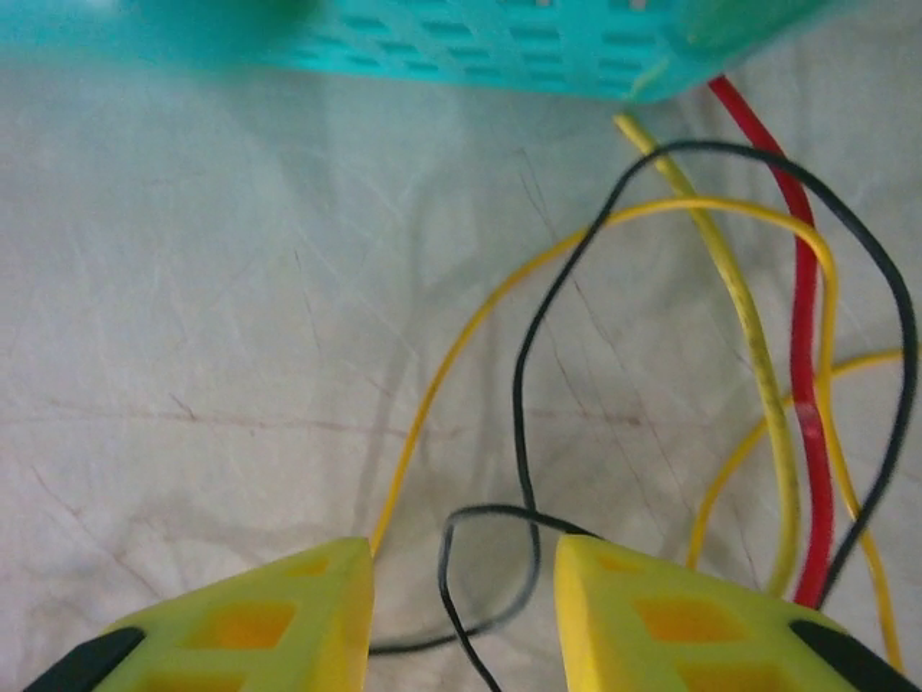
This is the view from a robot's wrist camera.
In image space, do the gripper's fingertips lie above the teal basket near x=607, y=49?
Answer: No.
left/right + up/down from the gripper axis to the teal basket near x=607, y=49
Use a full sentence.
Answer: The sideways and vertical offset from the gripper's axis to the teal basket near x=607, y=49 is 1.9 centimetres right and 7.5 centimetres up.
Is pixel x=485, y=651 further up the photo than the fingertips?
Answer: No.
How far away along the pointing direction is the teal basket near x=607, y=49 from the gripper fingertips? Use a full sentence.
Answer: Measured along the approach axis, the fingertips are short of the teal basket near x=607, y=49 by 1.9 centimetres.
